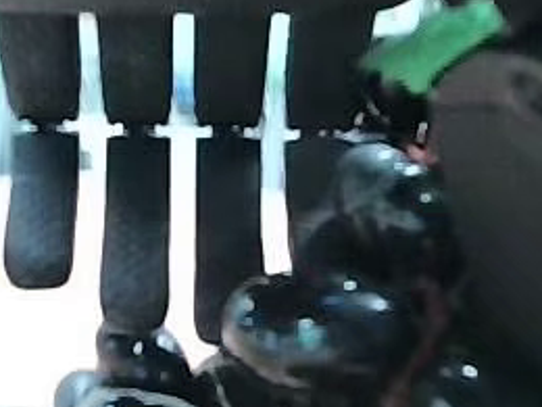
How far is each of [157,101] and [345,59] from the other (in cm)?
3.7

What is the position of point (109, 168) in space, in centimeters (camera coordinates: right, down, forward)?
(-3.2, -0.7, 12.0)

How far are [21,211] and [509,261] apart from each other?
82 mm

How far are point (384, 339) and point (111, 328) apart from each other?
0.171ft

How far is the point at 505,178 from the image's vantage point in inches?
2.82

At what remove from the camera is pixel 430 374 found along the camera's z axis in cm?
7.9

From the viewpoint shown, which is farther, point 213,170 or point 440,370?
point 213,170

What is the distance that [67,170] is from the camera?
11.9 cm

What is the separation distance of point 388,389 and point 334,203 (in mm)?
27

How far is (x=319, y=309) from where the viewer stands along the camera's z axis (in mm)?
86

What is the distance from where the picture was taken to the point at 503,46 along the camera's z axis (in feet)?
0.217

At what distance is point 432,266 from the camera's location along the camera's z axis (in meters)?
0.087

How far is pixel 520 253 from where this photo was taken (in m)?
0.075

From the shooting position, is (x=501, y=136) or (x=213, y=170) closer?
(x=501, y=136)

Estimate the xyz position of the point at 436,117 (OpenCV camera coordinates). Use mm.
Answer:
(18, -10, 74)

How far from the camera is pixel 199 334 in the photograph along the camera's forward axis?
4.39 inches

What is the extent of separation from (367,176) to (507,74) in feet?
0.094

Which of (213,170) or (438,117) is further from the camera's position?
(213,170)

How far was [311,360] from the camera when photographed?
0.084m

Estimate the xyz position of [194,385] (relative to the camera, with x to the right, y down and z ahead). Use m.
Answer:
(-0.013, 0.030, 0.103)
